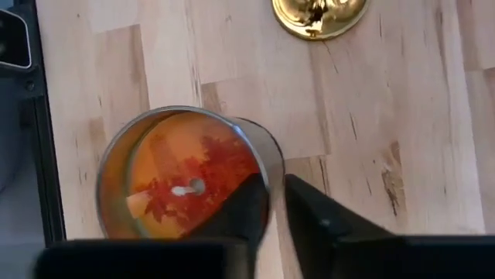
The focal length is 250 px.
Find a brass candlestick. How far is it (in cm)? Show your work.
Position in the image: (315, 19)
Endpoints: (278, 20), (358, 20)
Size in the image = 358 − 278 = 80 px
Physical size ≈ 5.3 cm
Depth = focal length × physical size / size in the image = 250 × 5.3 / 80 = 16.6 cm
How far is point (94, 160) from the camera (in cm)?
20.8
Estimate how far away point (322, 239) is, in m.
0.063
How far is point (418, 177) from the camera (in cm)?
16.4
